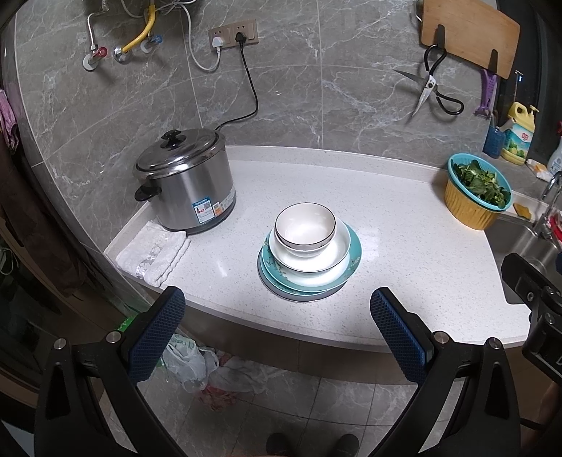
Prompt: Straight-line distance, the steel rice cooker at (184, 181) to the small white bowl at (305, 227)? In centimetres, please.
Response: approximately 29.6 cm

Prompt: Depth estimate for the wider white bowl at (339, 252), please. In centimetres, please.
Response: approximately 43.4 cm

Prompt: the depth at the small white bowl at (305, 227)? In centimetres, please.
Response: approximately 46.0 cm

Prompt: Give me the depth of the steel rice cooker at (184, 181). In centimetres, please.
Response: approximately 48.4 cm

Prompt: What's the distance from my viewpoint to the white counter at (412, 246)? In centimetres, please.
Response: approximately 49.9 cm

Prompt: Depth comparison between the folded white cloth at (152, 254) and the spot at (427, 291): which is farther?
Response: the folded white cloth at (152, 254)

